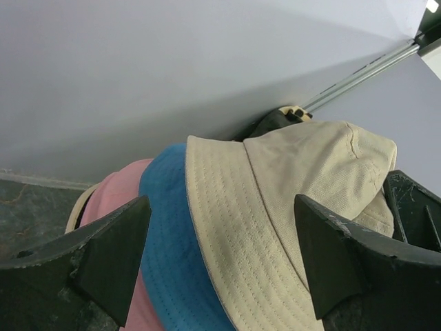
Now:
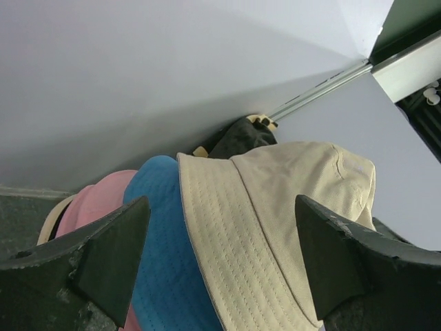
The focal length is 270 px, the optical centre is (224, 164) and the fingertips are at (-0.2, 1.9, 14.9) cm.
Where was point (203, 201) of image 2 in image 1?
[206, 178]
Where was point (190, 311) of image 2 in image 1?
[197, 287]
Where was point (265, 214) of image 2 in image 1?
[269, 192]
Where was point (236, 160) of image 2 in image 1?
[247, 142]
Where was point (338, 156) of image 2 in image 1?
[353, 134]
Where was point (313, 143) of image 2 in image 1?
[326, 123]
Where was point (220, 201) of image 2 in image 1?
[224, 179]
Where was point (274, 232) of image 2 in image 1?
[277, 210]
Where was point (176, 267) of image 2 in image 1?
[185, 244]
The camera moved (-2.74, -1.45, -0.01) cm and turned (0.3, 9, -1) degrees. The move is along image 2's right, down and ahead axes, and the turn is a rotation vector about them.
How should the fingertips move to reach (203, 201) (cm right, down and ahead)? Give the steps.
Match in image 1: (206, 178)
Lens distortion: small
Corrected for the turn = (206, 178) rotated by (-0.3, -9, 1) degrees = (162, 179)
Parallax in x = 162 - 203 = -41 px
Pixels from centre = 162 - 224 = -62 px
Depth = (focal length * move right - pixels from centre * move ahead) / parallax = (270 * (-2.74) - (-62) * (-0.01)) / (-41) = (-739.8 - 0.62) / (-41) = -740.42 / (-41) = 18.1 cm
Right of the camera = (x - centre x) * depth / focal length = (203 - 224) * 18.1 / 270 = -1.4 cm
Down from the camera = (y - centre y) * depth / focal length = (201 - 164) * 18.1 / 270 = 2.5 cm
Offset = (right, down, depth) - fingertips = (-1.4, 2.5, 18.1) - (-0.2, 1.9, 14.9) = (-1.2, 0.6, 3.2) cm
Would the fingertips close on that exact spot? no
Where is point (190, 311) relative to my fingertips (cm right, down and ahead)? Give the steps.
Match in image 1: (197, 287)
Lens distortion: small
Corrected for the turn = (197, 287) rotated by (-0.3, -9, 1) degrees = (151, 291)
Parallax in x = 151 - 190 = -39 px
Pixels from centre = 151 - 224 = -73 px
Depth = (focal length * move right - pixels from centre * move ahead) / parallax = (270 * (-2.74) - (-73) * (-0.01)) / (-39) = (-739.8 - 0.73) / (-39) = -740.53 / (-39) = 19.0 cm
Right of the camera = (x - centre x) * depth / focal length = (190 - 224) * 19.0 / 270 = -2.4 cm
Down from the camera = (y - centre y) * depth / focal length = (311 - 164) * 19.0 / 270 = 10.3 cm
Offset = (right, down, depth) - fingertips = (-2.4, 10.3, 19.0) - (-0.2, 1.9, 14.9) = (-2.2, 8.4, 4.1) cm
Would the fingertips close on that exact spot? no
